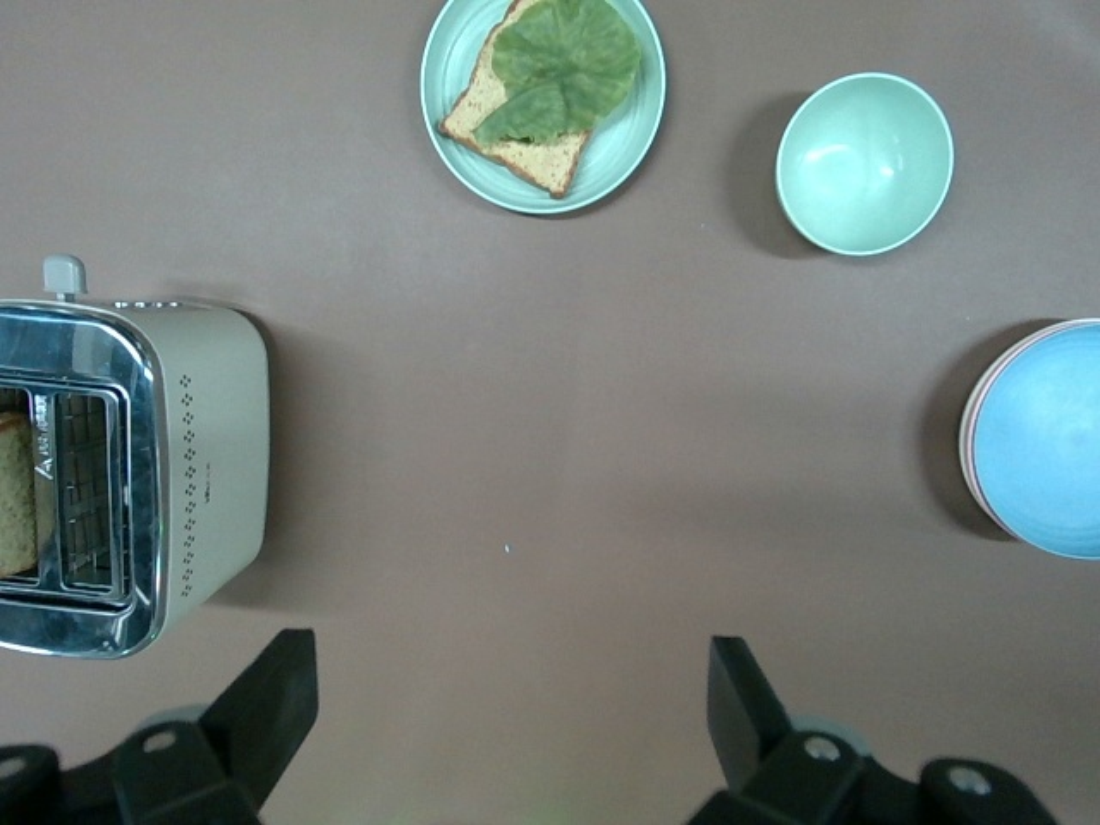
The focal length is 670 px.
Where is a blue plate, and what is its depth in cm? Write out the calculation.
Pixel: (1033, 411)
Edge pixels: (1030, 337), (1030, 542)
Size in pixels = 542 - 337 = 205 px
True size ≈ 17.4 cm
Depth = focal length × true size / size in pixels = 670 × 17.4 / 205 = 56.9 cm
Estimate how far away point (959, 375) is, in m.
0.58
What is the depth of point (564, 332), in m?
0.59
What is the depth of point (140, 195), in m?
0.58
